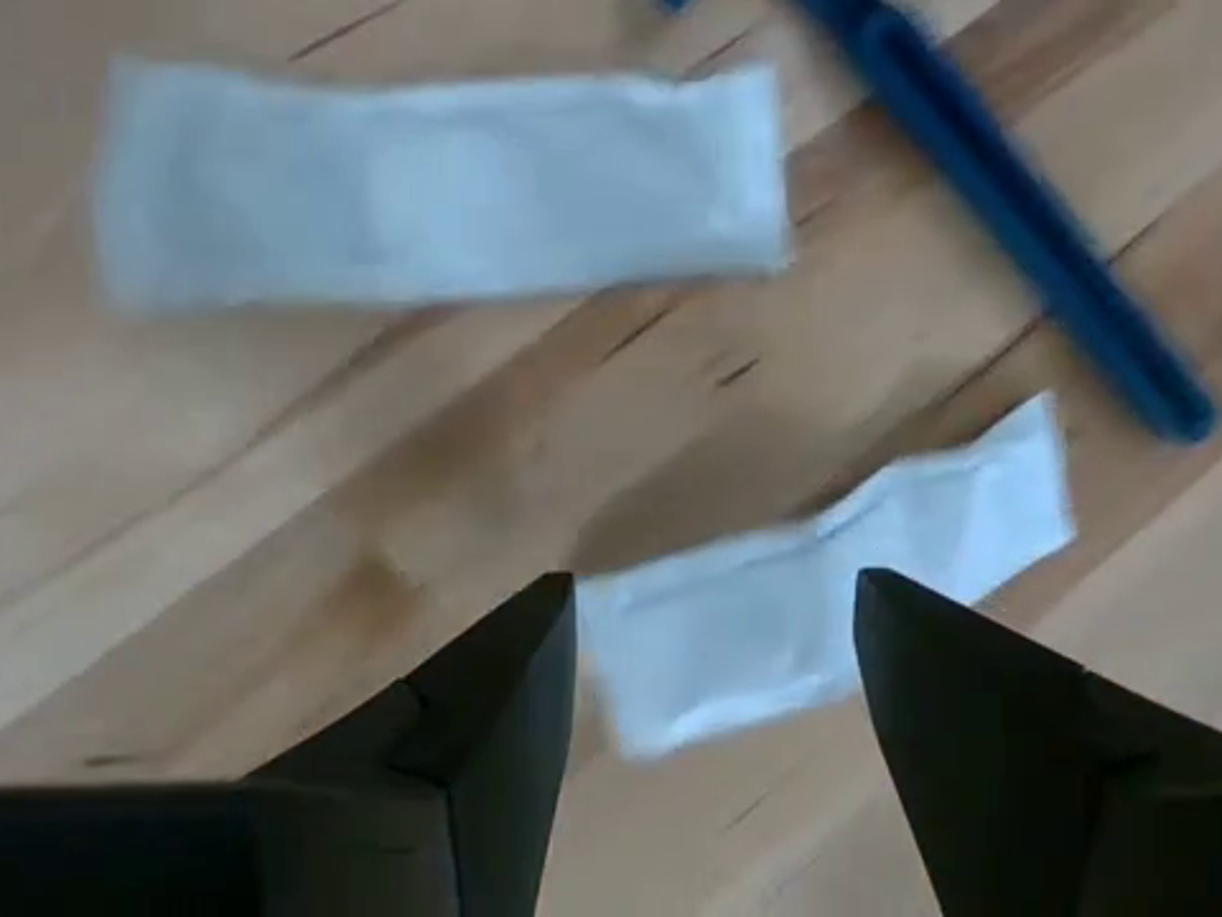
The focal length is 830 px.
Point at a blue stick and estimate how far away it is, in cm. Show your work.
Location: (1006, 207)
Edges: (985, 228), (1045, 178)
Size in pixels = √((1045 - 985)² + (228 - 178)²) = 78 px
True size ≈ 1.1 cm
Distance from the camera = focal length × true size / size in pixels = 830 × 1.1 / 78 = 11.7 cm
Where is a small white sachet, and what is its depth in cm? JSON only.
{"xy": [826, 604], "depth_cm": 12.4}
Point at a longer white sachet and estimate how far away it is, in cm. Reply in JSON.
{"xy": [441, 187], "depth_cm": 10.7}
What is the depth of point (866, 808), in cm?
13.6
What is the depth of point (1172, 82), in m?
0.13
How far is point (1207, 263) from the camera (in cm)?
14.0
